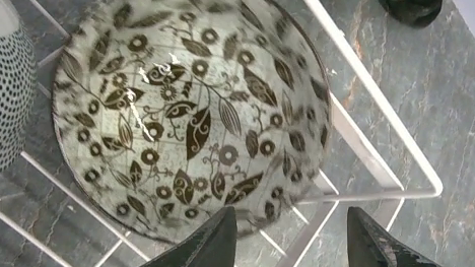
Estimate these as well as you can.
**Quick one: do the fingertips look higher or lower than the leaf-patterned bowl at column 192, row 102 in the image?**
lower

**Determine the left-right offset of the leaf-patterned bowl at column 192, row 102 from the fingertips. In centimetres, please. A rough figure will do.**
left by 5

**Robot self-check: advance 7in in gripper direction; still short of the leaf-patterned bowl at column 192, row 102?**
no

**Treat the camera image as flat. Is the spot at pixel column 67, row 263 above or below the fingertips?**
below

